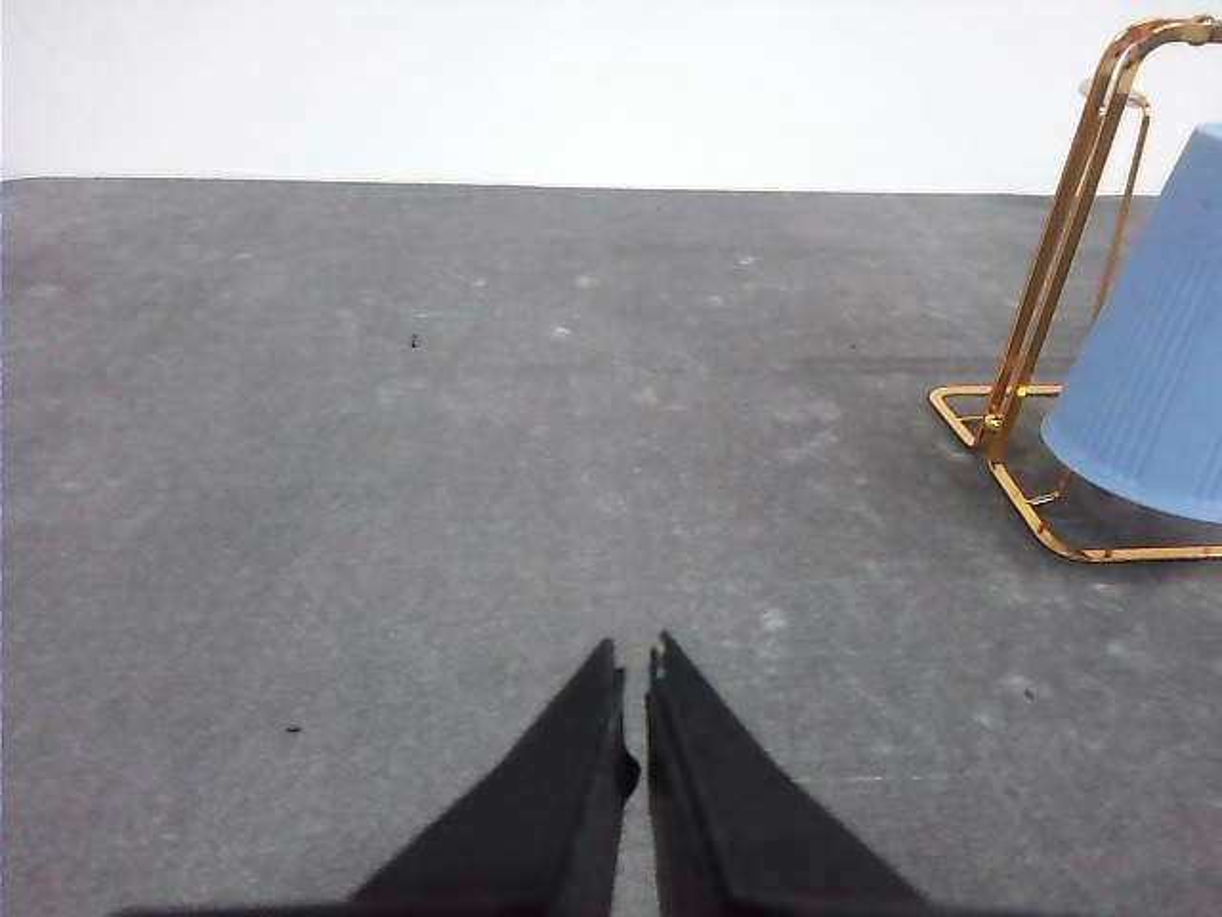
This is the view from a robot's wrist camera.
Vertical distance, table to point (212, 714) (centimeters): 0.0
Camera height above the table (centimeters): 20.6
